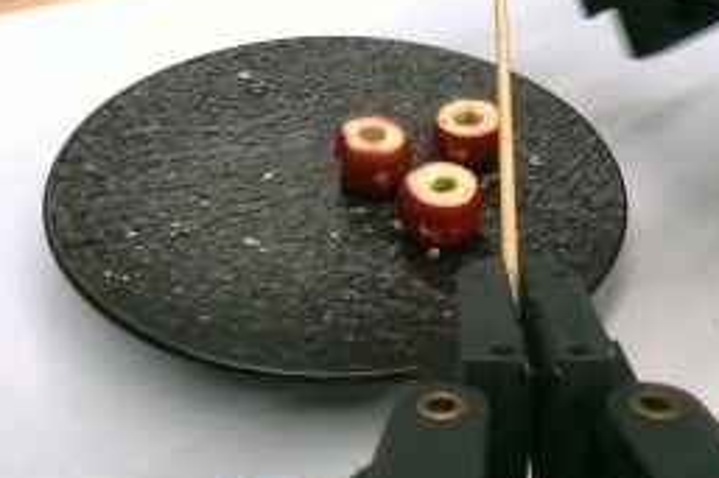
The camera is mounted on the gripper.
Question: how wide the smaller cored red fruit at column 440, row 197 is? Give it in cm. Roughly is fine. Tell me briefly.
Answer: Roughly 3 cm.

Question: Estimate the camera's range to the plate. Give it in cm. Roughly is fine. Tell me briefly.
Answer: 20 cm, roughly.

